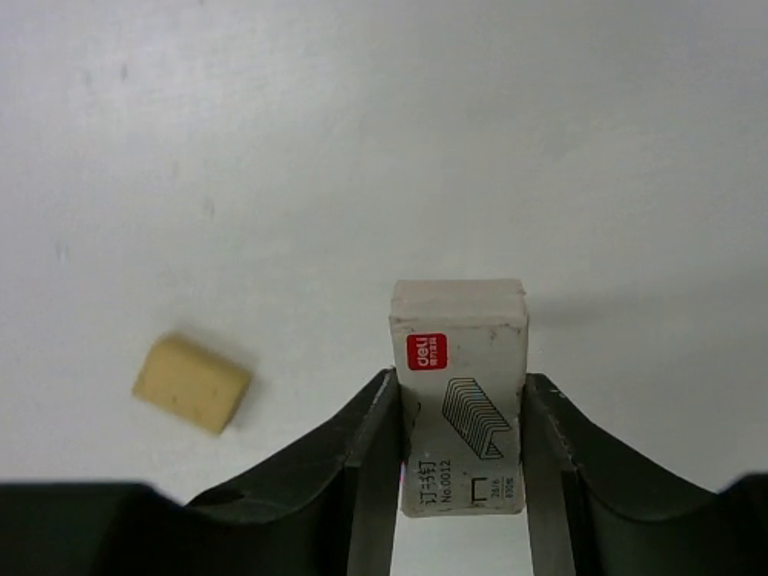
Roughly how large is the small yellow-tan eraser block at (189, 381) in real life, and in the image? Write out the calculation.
Physical size ≈ 3.2 cm
Opposite edges: (147, 361), (238, 404)
Size in the image = √((238 - 147)² + (404 - 361)²) = 101 px
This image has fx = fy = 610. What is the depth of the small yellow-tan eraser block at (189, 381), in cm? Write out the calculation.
Depth = focal length × physical size / size in the image = 610 × 3.2 / 101 = 19.3 cm
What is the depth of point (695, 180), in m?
0.196
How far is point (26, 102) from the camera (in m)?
0.189
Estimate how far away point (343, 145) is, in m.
0.193
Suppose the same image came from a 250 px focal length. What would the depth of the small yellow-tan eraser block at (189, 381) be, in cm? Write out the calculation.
Depth = focal length × physical size / size in the image = 250 × 3.2 / 101 = 7.9 cm
